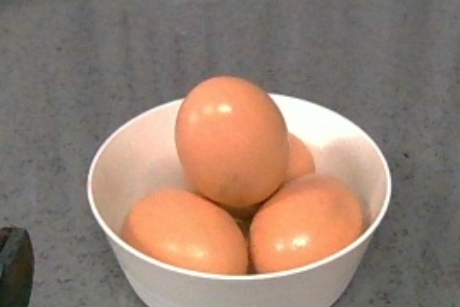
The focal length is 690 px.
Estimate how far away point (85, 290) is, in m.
0.281
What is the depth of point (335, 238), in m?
0.252
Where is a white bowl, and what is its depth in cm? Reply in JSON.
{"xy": [133, 164], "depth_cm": 29.6}
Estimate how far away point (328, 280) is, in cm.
24.5
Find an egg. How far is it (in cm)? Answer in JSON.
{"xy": [314, 216], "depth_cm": 25.6}
